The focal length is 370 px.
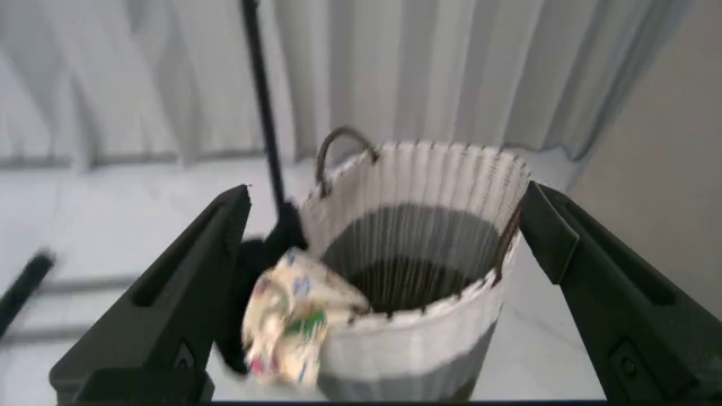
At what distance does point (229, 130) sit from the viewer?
1434 mm

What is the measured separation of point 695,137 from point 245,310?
113.7cm

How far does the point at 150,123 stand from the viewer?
139.5 centimetres

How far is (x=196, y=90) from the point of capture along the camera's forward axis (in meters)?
1.331

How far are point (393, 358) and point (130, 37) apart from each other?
4.371 ft

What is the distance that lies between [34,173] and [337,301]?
1.445m

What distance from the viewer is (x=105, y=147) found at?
4.655ft

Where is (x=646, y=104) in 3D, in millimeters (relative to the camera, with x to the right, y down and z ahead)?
(841, -291, 1045)

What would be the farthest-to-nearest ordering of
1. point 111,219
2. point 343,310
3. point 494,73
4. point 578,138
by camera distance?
point 578,138, point 494,73, point 111,219, point 343,310

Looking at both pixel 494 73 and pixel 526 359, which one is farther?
pixel 494 73

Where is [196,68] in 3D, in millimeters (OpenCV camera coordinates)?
(-572, -484, 1289)

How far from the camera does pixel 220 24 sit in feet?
3.960

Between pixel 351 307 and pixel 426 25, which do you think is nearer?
pixel 351 307

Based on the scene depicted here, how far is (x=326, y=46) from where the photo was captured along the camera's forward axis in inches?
45.21

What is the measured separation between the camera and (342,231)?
28.13 inches

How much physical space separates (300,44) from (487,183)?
32.10 inches

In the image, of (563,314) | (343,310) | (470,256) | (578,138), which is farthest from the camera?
(578,138)

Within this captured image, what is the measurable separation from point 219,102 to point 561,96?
1.301m

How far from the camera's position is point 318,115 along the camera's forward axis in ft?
4.340

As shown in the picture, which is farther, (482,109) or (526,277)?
(482,109)

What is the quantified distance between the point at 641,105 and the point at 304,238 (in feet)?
3.633

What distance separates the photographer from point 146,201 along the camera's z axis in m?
1.216

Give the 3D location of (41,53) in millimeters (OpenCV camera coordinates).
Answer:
(-1052, -502, 1197)
